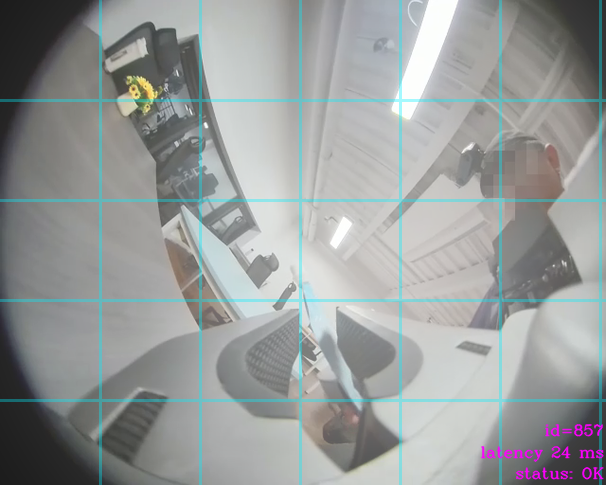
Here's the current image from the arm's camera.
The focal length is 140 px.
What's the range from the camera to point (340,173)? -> 2.47 metres
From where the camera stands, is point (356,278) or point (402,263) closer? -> point (402,263)
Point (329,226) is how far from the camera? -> 3.93 metres
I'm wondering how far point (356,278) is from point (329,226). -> 1.63 metres
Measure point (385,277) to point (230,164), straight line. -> 4.02 metres
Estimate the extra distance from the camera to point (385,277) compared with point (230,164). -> 1.72 metres
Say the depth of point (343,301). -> 3.44 metres
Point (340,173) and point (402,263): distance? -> 2.19 metres
